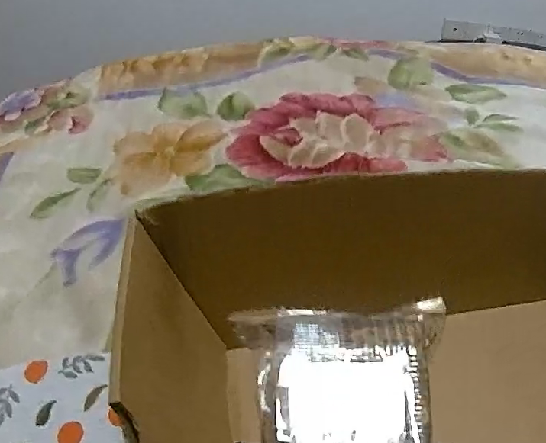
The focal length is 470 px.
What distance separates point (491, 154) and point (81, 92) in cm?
61.7

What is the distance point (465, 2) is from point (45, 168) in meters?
1.452

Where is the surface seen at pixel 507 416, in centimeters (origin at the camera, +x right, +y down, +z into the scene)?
(14.8, 12.0, 25.2)

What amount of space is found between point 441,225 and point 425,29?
1.482m

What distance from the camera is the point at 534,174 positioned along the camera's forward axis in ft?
0.803

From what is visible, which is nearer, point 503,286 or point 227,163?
point 503,286

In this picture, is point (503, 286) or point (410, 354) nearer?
point (410, 354)

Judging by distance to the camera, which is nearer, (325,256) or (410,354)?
(410,354)

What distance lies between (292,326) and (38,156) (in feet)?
1.903

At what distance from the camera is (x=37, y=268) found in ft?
1.408

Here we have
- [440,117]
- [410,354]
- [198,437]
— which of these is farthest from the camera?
[440,117]

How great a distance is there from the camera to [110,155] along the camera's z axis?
0.590 metres

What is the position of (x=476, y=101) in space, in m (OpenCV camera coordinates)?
(0.292, -0.194, 0.649)

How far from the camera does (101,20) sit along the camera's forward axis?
1394mm

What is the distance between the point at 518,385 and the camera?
0.268m

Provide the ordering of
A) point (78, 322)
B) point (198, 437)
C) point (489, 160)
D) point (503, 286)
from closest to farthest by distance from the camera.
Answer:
point (198, 437) → point (503, 286) → point (78, 322) → point (489, 160)

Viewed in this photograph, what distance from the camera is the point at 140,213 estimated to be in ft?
0.762

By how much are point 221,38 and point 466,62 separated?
975 millimetres

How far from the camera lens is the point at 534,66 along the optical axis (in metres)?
0.725

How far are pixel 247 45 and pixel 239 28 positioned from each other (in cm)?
78.1

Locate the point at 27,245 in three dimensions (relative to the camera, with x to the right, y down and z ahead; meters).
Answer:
(-0.262, 0.011, 0.455)

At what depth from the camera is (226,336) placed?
0.991 feet

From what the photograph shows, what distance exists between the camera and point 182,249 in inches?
9.89
